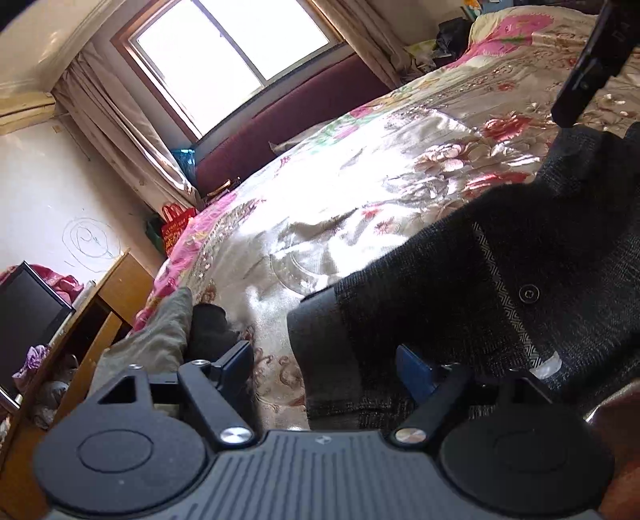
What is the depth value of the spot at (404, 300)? 17.5 cm
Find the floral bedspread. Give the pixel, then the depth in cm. (340, 180), 51.9 cm
